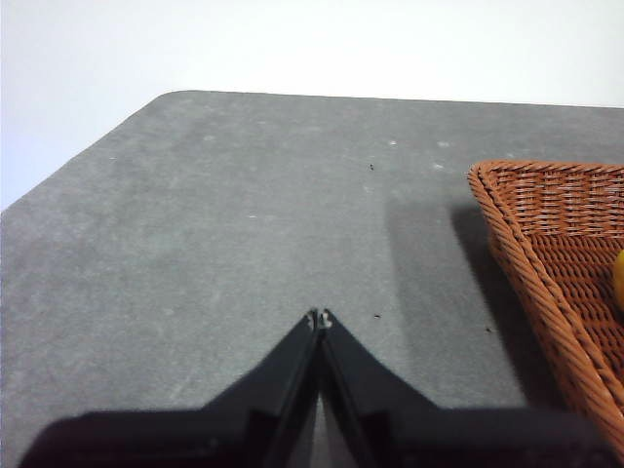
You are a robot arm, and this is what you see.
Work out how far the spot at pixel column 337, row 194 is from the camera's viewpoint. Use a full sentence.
From the look of it, the spot at pixel column 337, row 194 is 446 mm from the camera.
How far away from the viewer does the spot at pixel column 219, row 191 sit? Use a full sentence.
In camera coordinates, the spot at pixel column 219, row 191 has a depth of 443 mm.
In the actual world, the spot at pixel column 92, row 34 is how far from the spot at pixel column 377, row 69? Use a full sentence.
Measured in 3D, the distance from the spot at pixel column 92, row 34 to the spot at pixel column 377, row 69 is 454 mm.
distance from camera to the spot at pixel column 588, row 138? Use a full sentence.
The depth of the spot at pixel column 588, row 138 is 596 mm.
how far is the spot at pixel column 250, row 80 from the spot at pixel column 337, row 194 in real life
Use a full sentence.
Measured in 3D, the distance from the spot at pixel column 337, row 194 to the spot at pixel column 250, row 80 is 381 mm.
